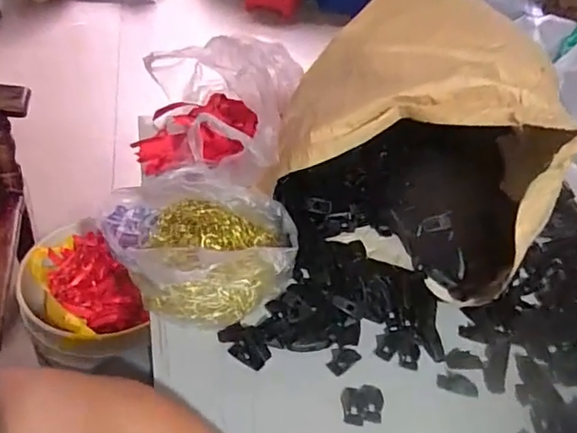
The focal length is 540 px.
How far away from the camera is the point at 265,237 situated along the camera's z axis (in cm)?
67.7

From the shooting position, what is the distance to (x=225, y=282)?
0.614 meters

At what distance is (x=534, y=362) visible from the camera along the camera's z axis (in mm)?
658

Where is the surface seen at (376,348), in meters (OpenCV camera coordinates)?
(0.103, 0.156, 0.638)

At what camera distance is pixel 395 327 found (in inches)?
26.18

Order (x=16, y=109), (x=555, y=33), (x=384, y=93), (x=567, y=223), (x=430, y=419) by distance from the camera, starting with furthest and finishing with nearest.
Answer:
(x=555, y=33) > (x=16, y=109) > (x=567, y=223) > (x=384, y=93) > (x=430, y=419)

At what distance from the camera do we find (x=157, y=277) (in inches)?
22.60

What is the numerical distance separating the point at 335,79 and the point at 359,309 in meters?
0.316

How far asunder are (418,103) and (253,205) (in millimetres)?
221

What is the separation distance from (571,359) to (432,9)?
49.8 centimetres

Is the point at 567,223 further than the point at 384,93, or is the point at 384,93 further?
the point at 567,223

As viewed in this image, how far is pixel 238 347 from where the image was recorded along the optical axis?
0.599 metres

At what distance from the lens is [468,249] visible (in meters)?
0.703

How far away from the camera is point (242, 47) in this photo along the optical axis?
83.3 centimetres

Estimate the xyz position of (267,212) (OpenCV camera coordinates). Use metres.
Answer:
(-0.027, -0.004, 0.657)

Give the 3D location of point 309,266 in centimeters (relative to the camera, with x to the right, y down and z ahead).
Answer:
(2.7, 6.6, 70.0)

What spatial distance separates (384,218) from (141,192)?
324mm

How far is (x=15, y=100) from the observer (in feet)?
3.285

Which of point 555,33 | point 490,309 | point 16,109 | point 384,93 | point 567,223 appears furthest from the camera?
point 555,33

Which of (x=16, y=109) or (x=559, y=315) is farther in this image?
(x=16, y=109)

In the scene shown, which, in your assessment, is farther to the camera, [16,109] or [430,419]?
[16,109]

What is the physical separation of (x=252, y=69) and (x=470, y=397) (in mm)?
524

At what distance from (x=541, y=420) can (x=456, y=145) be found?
1.129 feet
